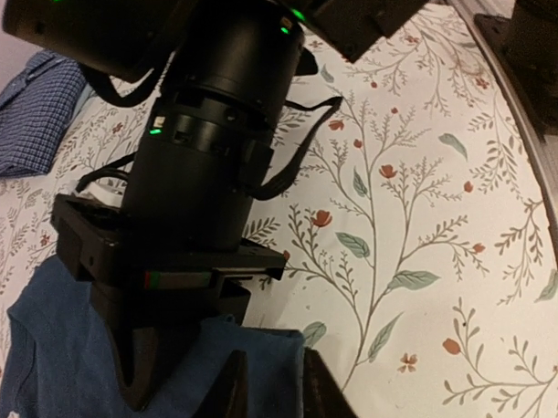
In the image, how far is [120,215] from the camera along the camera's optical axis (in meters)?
0.112

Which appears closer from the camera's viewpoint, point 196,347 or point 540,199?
point 196,347

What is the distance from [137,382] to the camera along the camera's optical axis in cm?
12.3

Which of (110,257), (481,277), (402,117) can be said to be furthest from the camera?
(402,117)

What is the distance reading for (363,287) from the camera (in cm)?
16.5

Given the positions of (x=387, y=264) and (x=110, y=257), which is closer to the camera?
(x=110, y=257)

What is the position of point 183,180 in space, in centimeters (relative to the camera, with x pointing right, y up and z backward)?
(-3.4, 1.0, -10.7)

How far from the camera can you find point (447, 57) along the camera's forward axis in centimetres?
25.2

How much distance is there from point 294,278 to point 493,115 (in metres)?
0.206

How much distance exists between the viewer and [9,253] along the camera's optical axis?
239mm

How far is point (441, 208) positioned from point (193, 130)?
0.154 metres

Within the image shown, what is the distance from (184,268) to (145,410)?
9.4cm

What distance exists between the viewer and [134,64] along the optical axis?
0.089m

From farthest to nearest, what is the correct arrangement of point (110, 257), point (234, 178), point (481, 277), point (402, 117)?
point (402, 117), point (481, 277), point (234, 178), point (110, 257)

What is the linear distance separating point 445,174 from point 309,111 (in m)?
0.117

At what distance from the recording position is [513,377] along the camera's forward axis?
0.118 meters

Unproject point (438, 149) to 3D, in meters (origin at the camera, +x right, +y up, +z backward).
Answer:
(0.114, 0.042, -0.200)

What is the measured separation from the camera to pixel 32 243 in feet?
0.779

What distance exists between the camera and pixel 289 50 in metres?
0.117

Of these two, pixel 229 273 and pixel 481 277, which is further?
pixel 481 277

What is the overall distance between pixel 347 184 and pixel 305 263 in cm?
6.0

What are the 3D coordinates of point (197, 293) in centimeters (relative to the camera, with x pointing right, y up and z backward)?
(-2.9, -3.1, -10.7)
